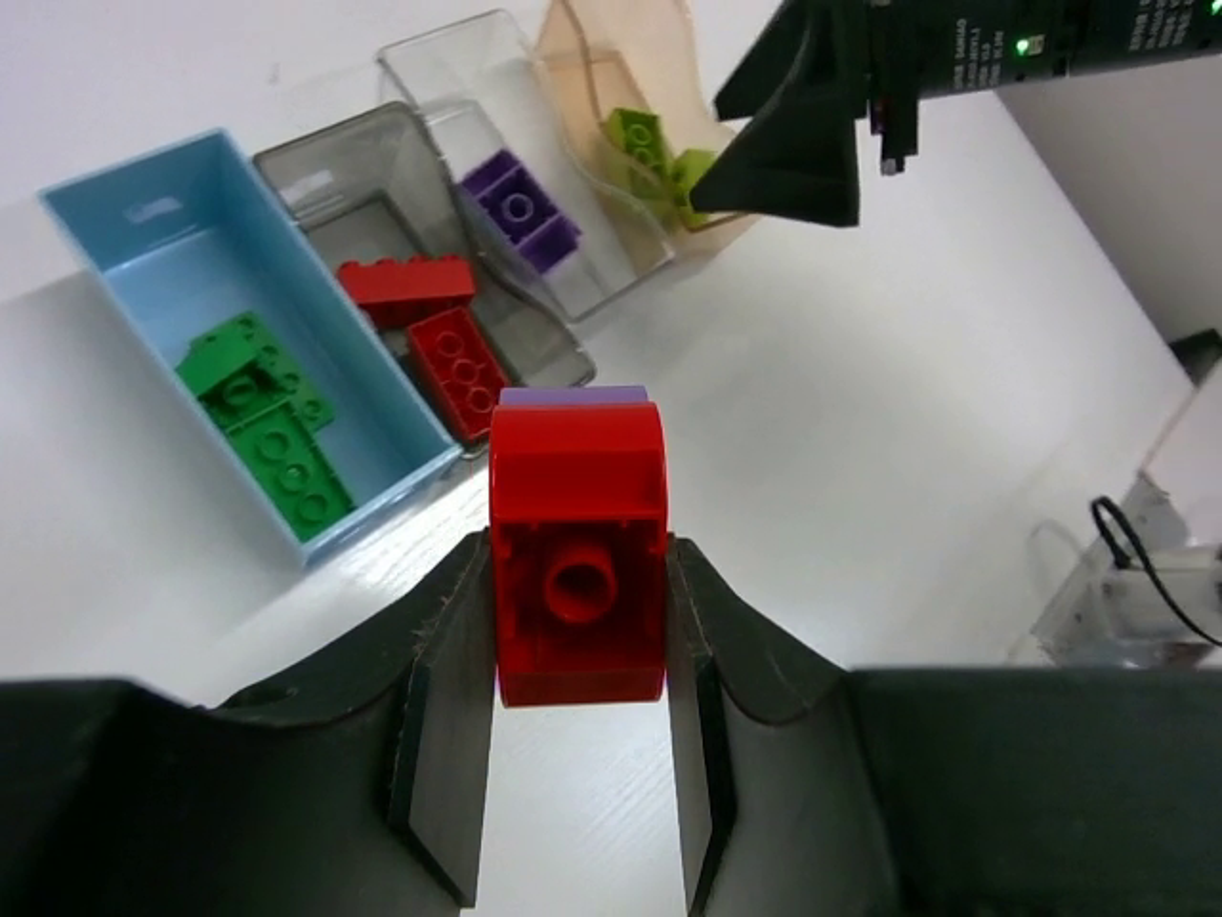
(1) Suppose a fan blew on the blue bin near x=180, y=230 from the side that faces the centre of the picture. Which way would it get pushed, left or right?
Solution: left
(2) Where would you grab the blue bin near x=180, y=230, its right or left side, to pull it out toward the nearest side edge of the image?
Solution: left
